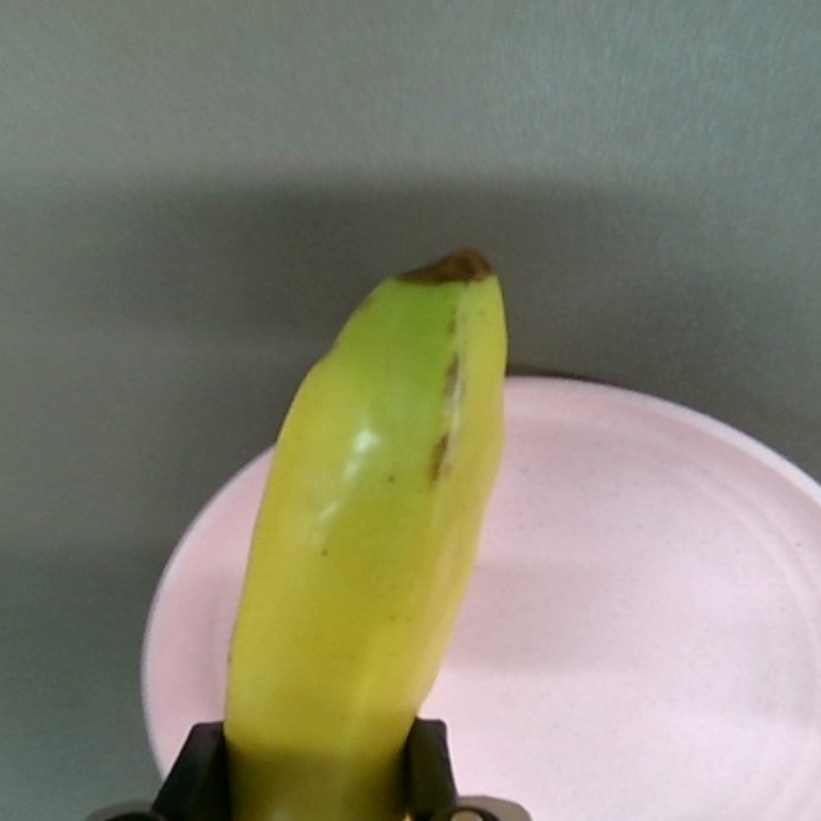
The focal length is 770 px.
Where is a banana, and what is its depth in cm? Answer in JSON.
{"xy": [387, 449], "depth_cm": 11.3}
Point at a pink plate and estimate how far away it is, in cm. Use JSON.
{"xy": [688, 662], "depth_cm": 20.0}
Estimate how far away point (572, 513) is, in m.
0.19
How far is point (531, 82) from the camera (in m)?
0.16
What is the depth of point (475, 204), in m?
0.17
